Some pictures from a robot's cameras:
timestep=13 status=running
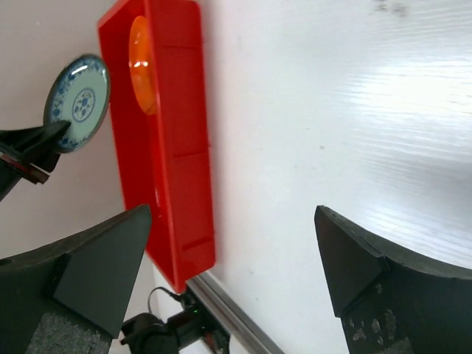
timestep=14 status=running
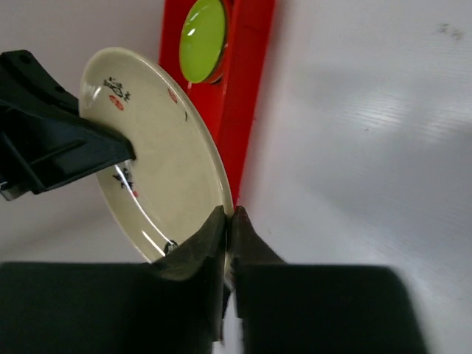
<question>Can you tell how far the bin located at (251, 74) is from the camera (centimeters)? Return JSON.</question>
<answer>{"estimate_cm": 45.4}</answer>
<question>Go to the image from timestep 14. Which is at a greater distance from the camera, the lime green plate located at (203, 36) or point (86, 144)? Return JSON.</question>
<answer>{"estimate": "lime green plate located at (203, 36)"}</answer>
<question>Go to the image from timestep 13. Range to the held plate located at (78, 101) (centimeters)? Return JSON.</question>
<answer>{"estimate_cm": 43.7}</answer>
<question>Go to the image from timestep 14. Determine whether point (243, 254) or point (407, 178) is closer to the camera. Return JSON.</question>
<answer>{"estimate": "point (243, 254)"}</answer>
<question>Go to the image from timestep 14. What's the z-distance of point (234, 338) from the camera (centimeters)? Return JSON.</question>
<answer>{"estimate_cm": 5.9}</answer>
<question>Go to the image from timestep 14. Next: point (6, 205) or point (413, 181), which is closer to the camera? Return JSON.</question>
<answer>{"estimate": "point (413, 181)"}</answer>
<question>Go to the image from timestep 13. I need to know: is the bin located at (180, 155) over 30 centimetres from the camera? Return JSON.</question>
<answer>{"estimate": true}</answer>
